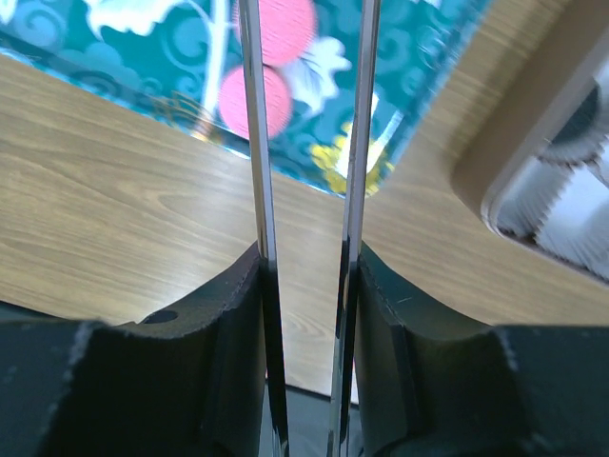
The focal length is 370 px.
Judging by eye, the pink cookies at [277, 101] are 0.224 m from the camera.
The estimated depth of the spot at pixel [569, 42] from the camera is 0.198 m.
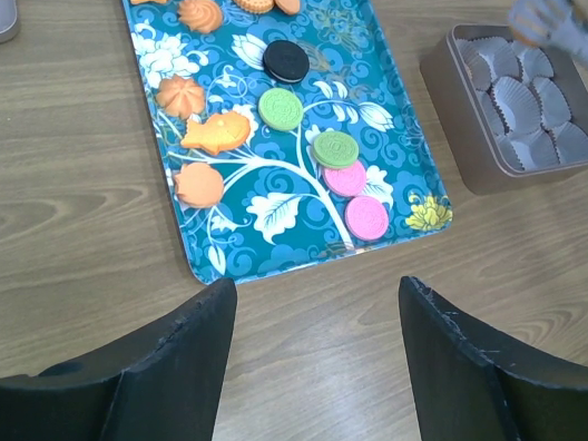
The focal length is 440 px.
Judging by eye, the green cookie at [281, 109] is 0.421 m from the camera.
The estimated depth of the spot at pixel [166, 201] from the camera is 0.369 m.
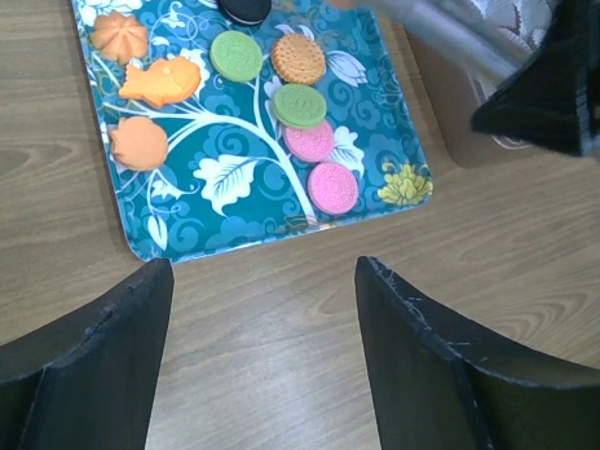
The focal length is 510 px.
Judging by eye, the teal floral tray at [189, 195] is 0.364 m from the camera.
The estimated depth of the spot at pixel [485, 31] from the camera is 0.318 m.
